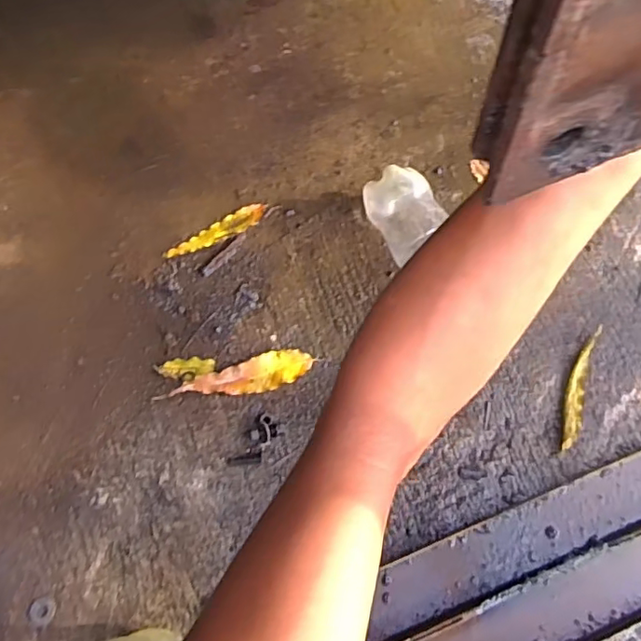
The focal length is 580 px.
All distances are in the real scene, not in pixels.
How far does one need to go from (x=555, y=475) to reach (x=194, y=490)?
43.7 cm

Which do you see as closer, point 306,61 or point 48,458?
point 48,458

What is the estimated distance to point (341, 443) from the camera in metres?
0.30

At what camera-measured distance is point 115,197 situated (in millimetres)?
869

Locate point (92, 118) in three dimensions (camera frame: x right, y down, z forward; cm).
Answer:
(-37.9, -33.6, 95.2)

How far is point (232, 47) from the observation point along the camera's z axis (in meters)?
0.99

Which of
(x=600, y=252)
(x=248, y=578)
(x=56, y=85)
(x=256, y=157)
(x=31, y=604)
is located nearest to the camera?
(x=248, y=578)

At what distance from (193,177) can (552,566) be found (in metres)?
0.71

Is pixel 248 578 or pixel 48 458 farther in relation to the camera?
pixel 48 458

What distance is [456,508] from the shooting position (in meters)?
0.69

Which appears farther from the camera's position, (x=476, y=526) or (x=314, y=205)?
(x=314, y=205)

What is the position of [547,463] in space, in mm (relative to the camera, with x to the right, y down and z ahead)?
(278, 175, 711)

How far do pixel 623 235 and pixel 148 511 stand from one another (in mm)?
738

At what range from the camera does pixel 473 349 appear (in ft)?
0.96

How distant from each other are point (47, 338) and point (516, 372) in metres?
0.62

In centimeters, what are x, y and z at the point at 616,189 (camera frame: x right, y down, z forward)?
(13.4, -5.9, 25.9)

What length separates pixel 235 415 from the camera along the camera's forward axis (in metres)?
0.73

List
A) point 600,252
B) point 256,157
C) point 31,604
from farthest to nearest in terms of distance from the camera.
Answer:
point 256,157 > point 600,252 > point 31,604

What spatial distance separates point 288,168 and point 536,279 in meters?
0.67

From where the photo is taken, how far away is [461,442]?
0.72 m

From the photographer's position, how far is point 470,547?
2.170 feet

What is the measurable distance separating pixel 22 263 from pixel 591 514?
820 mm

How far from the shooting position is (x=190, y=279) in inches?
31.53
